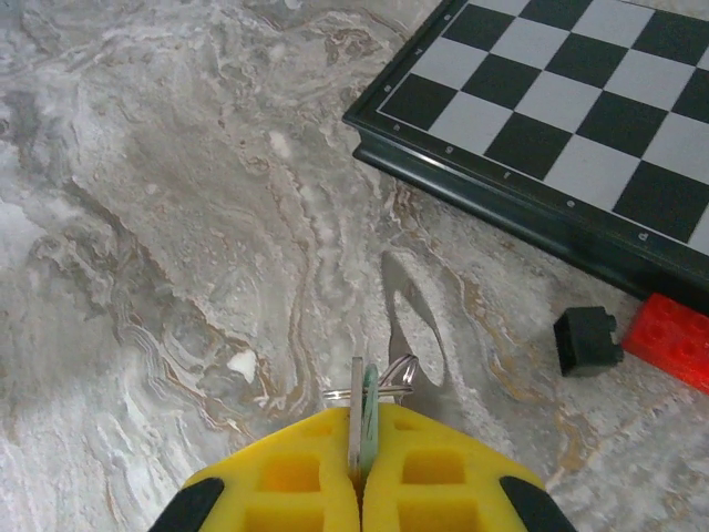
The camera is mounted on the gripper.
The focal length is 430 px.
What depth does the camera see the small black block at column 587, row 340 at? 22.1 cm
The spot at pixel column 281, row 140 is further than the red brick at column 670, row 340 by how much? 13.1 cm
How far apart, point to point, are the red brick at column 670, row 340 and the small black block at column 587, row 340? 4.5 cm
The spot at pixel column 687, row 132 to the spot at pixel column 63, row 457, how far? 43.2 cm
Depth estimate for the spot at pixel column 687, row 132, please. 24.8 cm
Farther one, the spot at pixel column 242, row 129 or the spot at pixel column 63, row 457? the spot at pixel column 242, row 129
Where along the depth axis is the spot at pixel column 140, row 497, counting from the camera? 25.9 cm
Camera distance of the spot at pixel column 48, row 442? 28.4 cm
